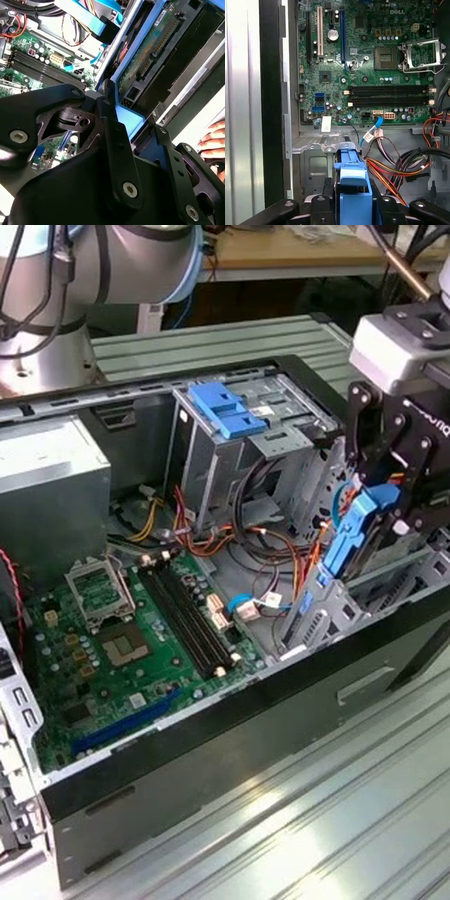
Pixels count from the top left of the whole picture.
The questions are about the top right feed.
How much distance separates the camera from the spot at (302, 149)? about 20.2cm
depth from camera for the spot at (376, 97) about 33.0cm
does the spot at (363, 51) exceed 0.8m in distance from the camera no
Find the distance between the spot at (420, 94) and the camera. about 33.2cm
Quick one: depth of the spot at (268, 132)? about 17.7cm
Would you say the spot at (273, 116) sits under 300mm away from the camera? yes
